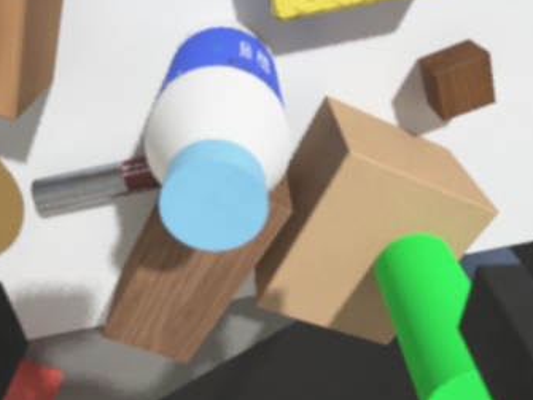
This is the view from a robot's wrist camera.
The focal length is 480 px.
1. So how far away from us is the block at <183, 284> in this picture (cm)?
23.3 cm
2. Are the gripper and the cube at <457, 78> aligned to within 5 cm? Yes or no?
no
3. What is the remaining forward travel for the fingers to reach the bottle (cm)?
5.1 cm
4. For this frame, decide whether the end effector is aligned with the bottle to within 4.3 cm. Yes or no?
yes
